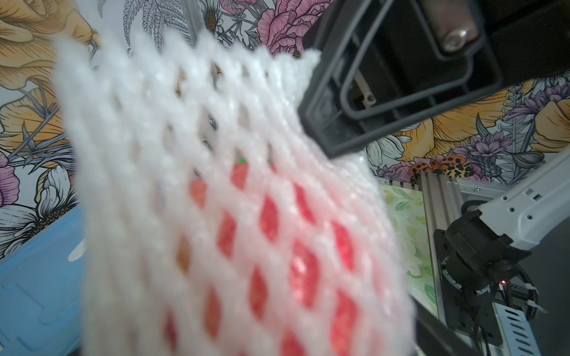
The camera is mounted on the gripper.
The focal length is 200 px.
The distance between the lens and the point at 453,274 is 40.4 cm.
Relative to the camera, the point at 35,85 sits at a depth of 36.5 cm.
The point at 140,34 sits 51.4 cm from the camera.
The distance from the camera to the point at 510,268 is 32.1 cm.
